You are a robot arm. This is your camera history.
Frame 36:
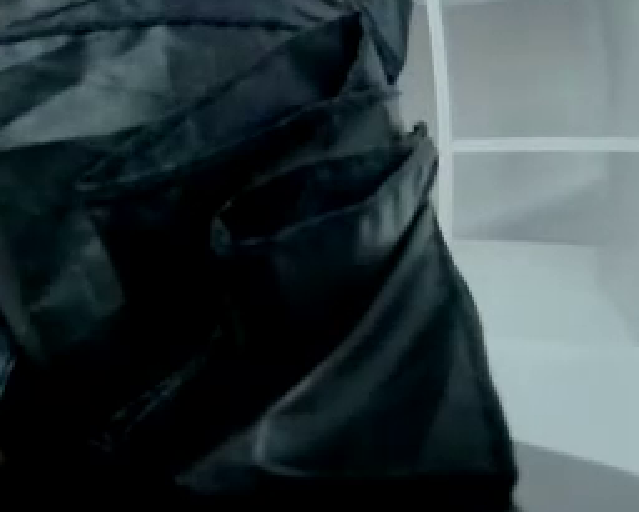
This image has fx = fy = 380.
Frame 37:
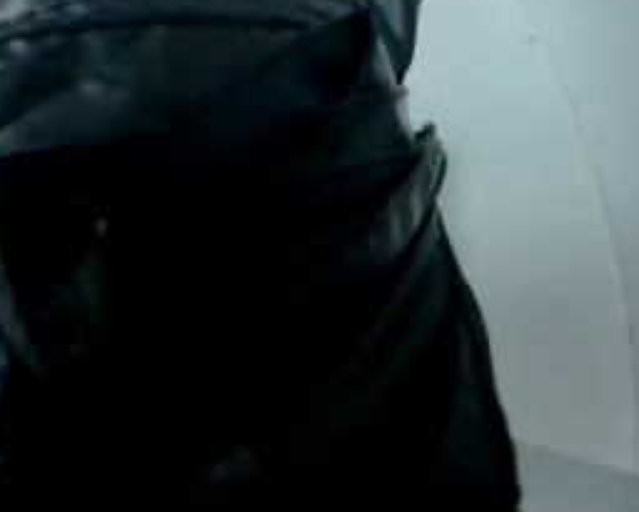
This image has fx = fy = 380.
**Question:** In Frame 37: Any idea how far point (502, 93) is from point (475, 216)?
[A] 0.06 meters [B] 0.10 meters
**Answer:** A

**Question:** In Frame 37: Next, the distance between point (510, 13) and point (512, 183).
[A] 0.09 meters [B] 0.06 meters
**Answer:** A

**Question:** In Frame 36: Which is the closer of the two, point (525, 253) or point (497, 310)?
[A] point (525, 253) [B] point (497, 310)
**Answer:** B

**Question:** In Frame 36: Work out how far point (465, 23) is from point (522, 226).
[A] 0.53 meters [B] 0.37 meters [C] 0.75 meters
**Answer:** B

